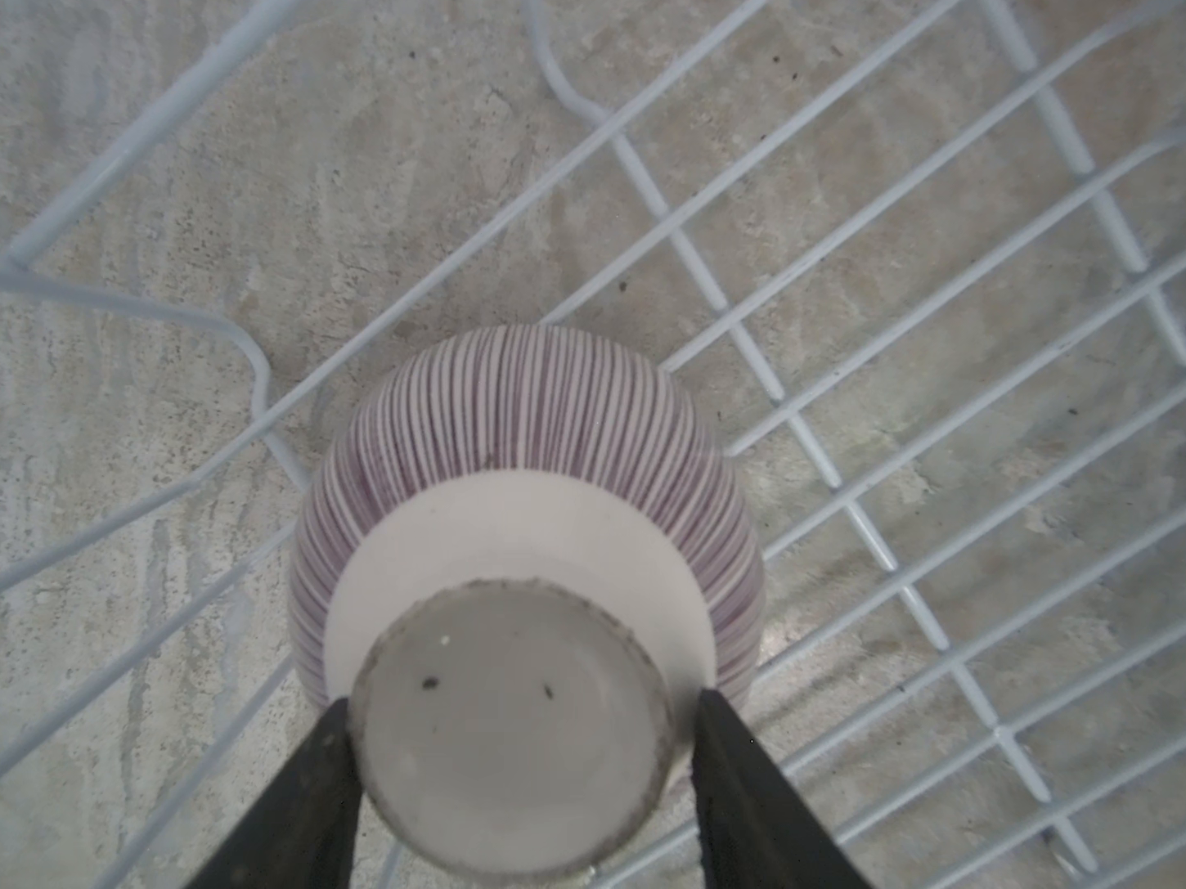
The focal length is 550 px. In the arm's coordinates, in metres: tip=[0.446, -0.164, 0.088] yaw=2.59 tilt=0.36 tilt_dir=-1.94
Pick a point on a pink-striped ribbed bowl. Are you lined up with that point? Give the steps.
Pink-striped ribbed bowl: pixel (527, 433)
Spot straight below the gripper: (513, 729)
Error right in the image ≈ 0.002 m
Error up in the image ≈ 0.046 m
Image right, in the arm's axes = (cos(yaw), sin(yaw)) = (cos(2.59), sin(2.59)) = (-0.852, 0.524)
Image up, in the arm's axes = (-sin(yaw), cos(yaw)) = (-0.524, -0.852)
Move = error right × image right + error up × image up = 0.002 × (-0.852, 0.524) + 0.046 × (-0.524, -0.852) = (-0.026, -0.038) m
New position = tip + move = (0.446, -0.164) + (-0.026, -0.038) = (0.420, -0.202) m
Distance to move = √((-0.026)² + (-0.038)²) = 0.046 m
Lined up (within 0.02 m)? 0.046 ≥ 0.02, so no
